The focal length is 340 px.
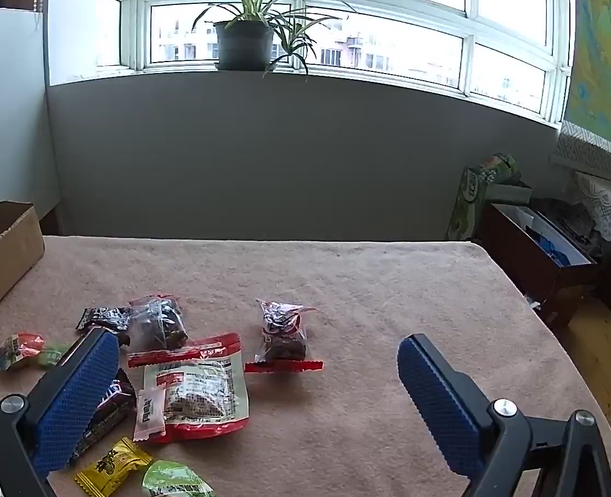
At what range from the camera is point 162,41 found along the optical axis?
119.9 centimetres

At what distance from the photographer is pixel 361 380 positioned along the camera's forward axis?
0.242 metres

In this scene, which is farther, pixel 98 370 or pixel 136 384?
pixel 136 384

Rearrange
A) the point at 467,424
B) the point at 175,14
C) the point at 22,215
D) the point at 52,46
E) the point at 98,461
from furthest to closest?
the point at 175,14 → the point at 52,46 → the point at 22,215 → the point at 98,461 → the point at 467,424

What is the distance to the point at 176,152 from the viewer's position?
0.725 m

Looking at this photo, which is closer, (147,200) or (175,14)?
(147,200)

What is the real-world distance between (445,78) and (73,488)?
1.877m

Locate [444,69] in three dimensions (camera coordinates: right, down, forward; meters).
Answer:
(0.739, -0.883, 1.438)

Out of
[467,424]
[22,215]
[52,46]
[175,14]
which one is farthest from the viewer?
[175,14]

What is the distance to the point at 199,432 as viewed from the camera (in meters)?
0.176

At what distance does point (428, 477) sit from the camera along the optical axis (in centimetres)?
16.9

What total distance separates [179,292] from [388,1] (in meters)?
1.574

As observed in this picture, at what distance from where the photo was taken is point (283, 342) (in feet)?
0.761

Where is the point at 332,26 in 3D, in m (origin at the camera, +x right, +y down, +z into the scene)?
(0.153, -0.978, 1.269)

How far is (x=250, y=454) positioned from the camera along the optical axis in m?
0.178

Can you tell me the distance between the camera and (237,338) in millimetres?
258

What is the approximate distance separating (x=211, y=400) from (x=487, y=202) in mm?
830

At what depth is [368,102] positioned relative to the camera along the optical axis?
0.739 meters

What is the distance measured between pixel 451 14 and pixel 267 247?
1.637 meters

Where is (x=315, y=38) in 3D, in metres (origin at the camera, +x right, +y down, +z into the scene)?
(0.075, -0.923, 1.287)

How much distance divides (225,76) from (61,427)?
29.33 inches

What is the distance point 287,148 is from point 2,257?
64.2 centimetres

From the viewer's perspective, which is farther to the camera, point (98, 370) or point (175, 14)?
point (175, 14)
